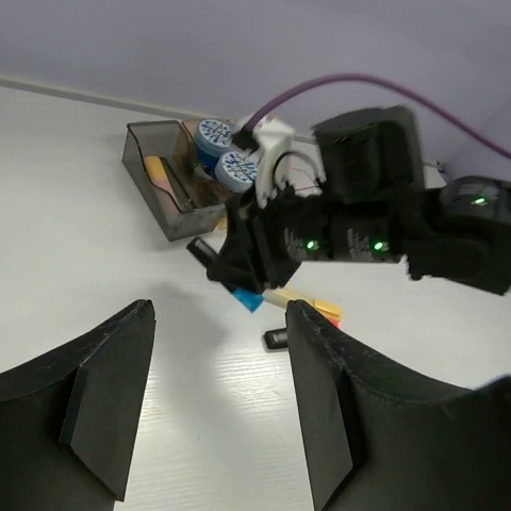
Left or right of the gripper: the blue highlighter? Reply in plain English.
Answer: In this image, the blue highlighter sits on the gripper's left.
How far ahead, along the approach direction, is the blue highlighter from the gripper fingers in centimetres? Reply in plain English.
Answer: Measured along the approach axis, the fingertips are short of the blue highlighter by 22.4 centimetres.
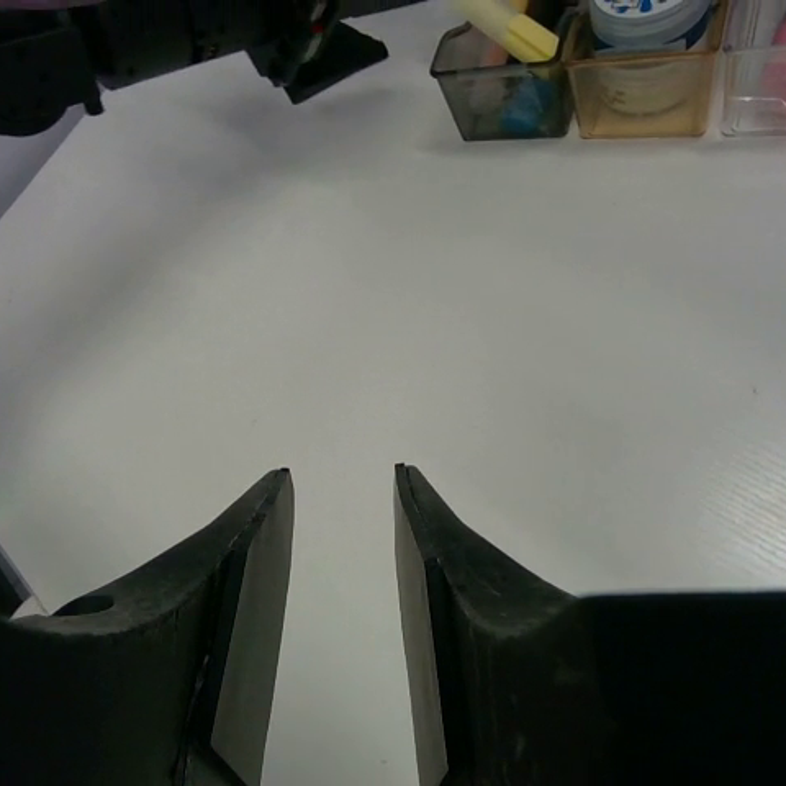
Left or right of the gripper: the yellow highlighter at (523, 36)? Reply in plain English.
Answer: In this image, the yellow highlighter at (523, 36) sits on the gripper's right.
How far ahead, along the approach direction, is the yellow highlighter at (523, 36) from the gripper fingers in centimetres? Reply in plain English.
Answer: Measured along the approach axis, the fingertips are short of the yellow highlighter at (523, 36) by 35.4 centimetres.
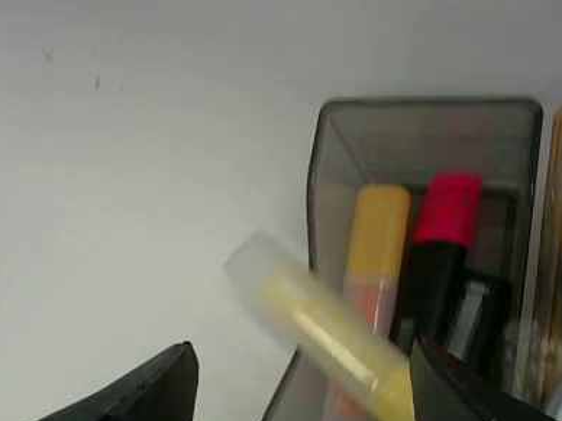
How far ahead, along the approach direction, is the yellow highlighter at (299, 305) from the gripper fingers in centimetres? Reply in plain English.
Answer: Measured along the approach axis, the fingertips are short of the yellow highlighter at (299, 305) by 4.5 centimetres.
